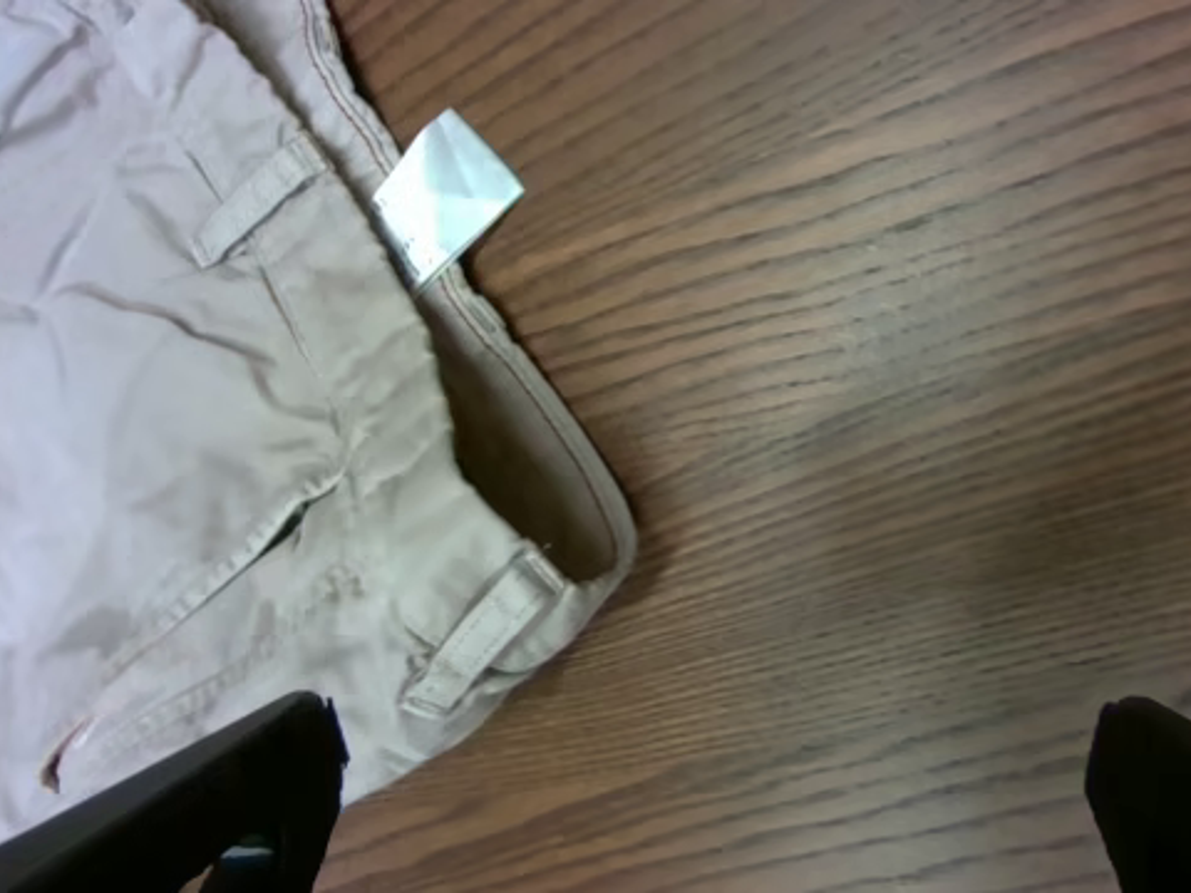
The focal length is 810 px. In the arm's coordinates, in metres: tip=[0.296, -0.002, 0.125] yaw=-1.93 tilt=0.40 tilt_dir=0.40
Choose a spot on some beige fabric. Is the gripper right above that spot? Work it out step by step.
Beige fabric: at (217, 537)
Going straight down, the gripper lands at: (852, 502)
Error right in the picture ≈ -0.207 m
Error up in the picture ≈ -0.022 m
Picture right, in the arm's axes = (cos(yaw), sin(yaw)) = (cos(-1.93), sin(-1.93)) = (-0.352, -0.936)
Picture up, in the arm's axes = (-sin(yaw), cos(yaw)) = (0.936, -0.352)
Move = error right × picture right + error up × picture up = -0.207 × (-0.352, -0.936) + (-0.022) × (0.936, -0.352) = (0.052, 0.201) m
New position = tip + move = (0.296, -0.002) + (0.052, 0.201) = (0.348, 0.199) m
Distance to move = √(0.052² + 0.201²) = 0.208 m
Lined up (within 0.02 m)? 0.208 ≥ 0.02, so no
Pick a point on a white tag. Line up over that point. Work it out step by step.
White tag: at (450, 189)
Going straight down, the gripper lands at: (852, 502)
Error right in the picture ≈ -0.124 m
Error up in the picture ≈ 0.089 m
Picture right, in the arm's axes = (cos(yaw), sin(yaw)) = (cos(-1.93), sin(-1.93)) = (-0.352, -0.936)
Picture up, in the arm's axes = (-sin(yaw), cos(yaw)) = (0.936, -0.352)
Move = error right × picture right + error up × picture up = -0.124 × (-0.352, -0.936) + 0.089 × (0.936, -0.352) = (0.127, 0.085) m
New position = tip + move = (0.296, -0.002) + (0.127, 0.085) = (0.423, 0.083) m
Distance to move = √(0.127² + 0.085²) = 0.153 m
Lined up already (within 0.02 m)? 0.153 ≥ 0.02, so no
